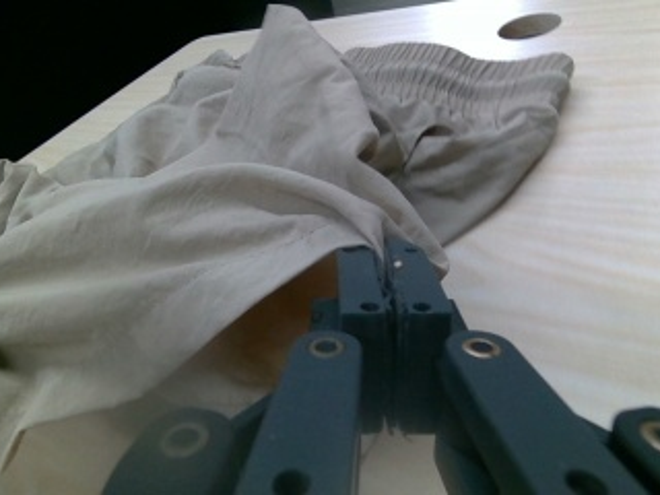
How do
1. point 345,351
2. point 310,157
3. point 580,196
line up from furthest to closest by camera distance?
point 580,196
point 310,157
point 345,351

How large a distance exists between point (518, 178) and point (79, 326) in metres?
0.222

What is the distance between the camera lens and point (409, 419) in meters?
0.083

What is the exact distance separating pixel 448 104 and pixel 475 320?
6.46 inches

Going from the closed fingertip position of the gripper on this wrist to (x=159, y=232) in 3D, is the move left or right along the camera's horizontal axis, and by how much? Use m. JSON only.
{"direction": "left", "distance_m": 0.072}

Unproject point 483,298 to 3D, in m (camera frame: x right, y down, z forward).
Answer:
(0.070, 0.023, 0.203)

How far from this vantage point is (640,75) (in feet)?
0.927

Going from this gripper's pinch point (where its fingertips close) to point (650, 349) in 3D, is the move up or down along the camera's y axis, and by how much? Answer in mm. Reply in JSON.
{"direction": "down", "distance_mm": 31}

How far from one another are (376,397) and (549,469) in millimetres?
39

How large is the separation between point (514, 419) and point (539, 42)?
0.385 metres

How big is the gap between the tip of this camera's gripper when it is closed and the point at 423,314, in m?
0.034

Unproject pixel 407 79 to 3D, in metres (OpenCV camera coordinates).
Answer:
(0.054, -0.117, 0.309)

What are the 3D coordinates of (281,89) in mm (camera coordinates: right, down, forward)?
(-20, -67, 190)

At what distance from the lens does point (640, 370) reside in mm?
159

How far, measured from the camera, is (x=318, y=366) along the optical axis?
6.7cm

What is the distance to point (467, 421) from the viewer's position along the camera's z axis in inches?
2.40

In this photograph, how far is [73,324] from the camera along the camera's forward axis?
0.163 m

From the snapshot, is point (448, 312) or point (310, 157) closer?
point (448, 312)

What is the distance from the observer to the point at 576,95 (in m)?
0.288

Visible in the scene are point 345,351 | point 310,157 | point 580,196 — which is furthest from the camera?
point 580,196

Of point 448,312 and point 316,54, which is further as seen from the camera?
point 316,54

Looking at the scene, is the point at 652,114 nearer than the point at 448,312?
No

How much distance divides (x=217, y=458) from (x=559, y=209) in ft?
0.722

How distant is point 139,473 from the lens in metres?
0.051

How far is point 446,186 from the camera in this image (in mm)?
245

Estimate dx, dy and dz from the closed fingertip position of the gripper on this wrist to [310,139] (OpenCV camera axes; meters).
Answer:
(-0.018, -0.049, 0.065)

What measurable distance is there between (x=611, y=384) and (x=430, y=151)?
0.145 m
